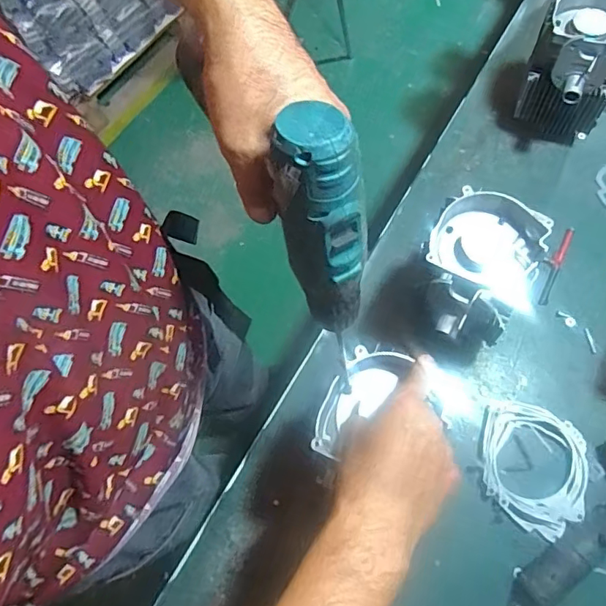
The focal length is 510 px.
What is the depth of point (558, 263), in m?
0.747
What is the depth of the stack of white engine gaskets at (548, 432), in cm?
62.0
